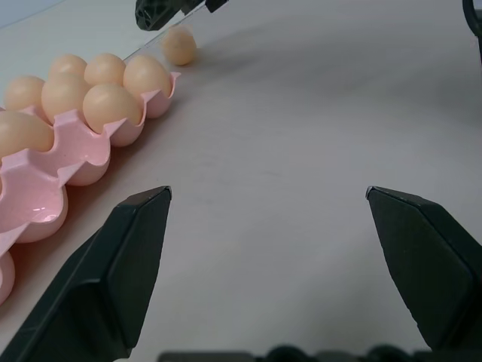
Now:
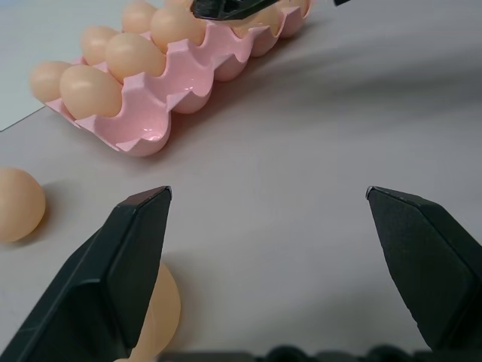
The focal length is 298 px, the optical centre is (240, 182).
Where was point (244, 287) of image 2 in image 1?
out of view
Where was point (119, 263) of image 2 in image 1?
on the gripper
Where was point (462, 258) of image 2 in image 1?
on the gripper
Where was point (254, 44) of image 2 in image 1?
[115, 138]
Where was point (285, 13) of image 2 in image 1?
[145, 100]
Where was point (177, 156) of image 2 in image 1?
[32, 301]
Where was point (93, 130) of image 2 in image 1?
out of view
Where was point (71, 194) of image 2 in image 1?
out of view
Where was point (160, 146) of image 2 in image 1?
[4, 296]
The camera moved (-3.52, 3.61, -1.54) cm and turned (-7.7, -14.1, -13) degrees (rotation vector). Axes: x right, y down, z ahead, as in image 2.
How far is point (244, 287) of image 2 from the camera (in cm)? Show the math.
Same point in image 1: out of view, so can't triangulate
Depth by eye ≈ 13.5 cm
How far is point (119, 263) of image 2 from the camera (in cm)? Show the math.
Same point in image 1: it moves with the camera, so can't triangulate
Depth by eye ≈ 6.3 cm
